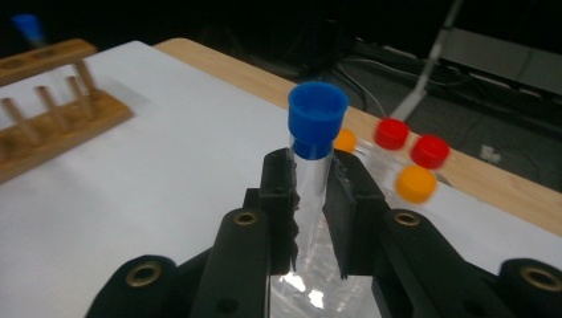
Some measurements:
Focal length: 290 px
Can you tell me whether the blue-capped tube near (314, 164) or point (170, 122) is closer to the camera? the blue-capped tube near (314, 164)
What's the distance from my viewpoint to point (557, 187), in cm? 117.7 cm
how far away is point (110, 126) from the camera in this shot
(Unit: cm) 35.6 cm
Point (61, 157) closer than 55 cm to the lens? yes
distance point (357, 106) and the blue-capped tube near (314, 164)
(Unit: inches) 60.3 in
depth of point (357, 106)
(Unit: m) 1.531 m
